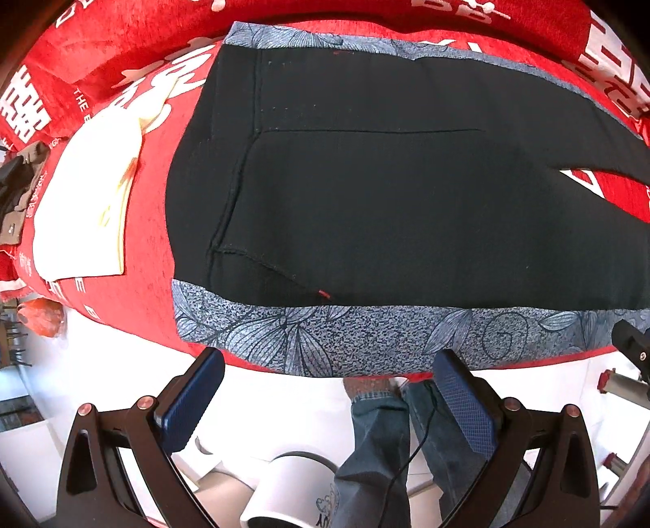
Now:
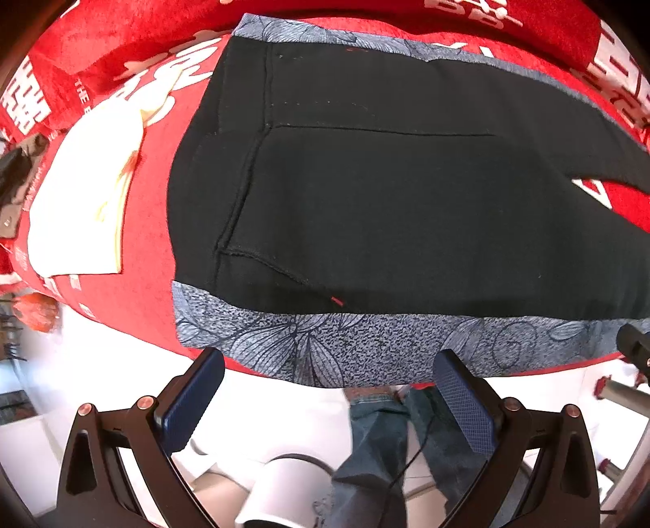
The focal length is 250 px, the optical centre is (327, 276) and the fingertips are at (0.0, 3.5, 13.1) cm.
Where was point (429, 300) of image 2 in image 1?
[415, 292]
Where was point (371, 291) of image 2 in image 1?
[357, 284]
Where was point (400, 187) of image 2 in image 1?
[384, 185]
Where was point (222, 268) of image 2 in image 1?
[216, 265]
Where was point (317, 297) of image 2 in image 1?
[305, 291]
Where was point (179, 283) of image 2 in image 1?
[178, 281]
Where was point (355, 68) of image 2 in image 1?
[342, 71]
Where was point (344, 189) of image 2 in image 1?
[330, 189]
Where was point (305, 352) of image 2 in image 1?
[295, 343]
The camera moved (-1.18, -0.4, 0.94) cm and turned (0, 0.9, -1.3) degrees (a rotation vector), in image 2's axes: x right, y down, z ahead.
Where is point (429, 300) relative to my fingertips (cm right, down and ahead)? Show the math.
In image 1: (415, 292)
Lens distortion: too large to triangulate
Estimated depth ≈ 17.0 cm
Right of the camera ≈ 7.4 cm
Down from the camera ≈ 1.8 cm
Offset = (right, down, depth) − fingertips = (7.4, 1.8, 17.0) − (0.0, 3.5, 13.1) = (7.4, -1.7, 3.9) cm
Would the fingertips close on that exact spot? no
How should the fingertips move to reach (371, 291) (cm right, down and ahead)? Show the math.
In image 1: (357, 284)
Lens distortion: small
Without the rotation = (357, 284) rotated by (0, -0.9, 1.3) degrees = (353, 285)
Shift in x = 353 − 371 = -18 px
Pixels from centre = 353 − 327 = 26 px
Depth = (focal length × move right − pixels from centre × move ahead) / shift = (250 × (-1.18) − 26 × 0.94) / (-18) = (-295 − 24.44) / (-18) = -319.44 / (-18) = 17.7 cm
Right of the camera = (x − centre x) × depth / focal length = (371 − 327) × 17.7 / 250 = 3.1 cm
Down from the camera = (y − centre y) × depth / focal length = (291 − 276) × 17.7 / 250 = 1.1 cm
Offset = (right, down, depth) − fingertips = (3.1, 1.1, 17.7) − (0.0, 3.5, 13.1) = (3.1, -2.4, 4.6) cm
Would the fingertips close on that exact spot? no
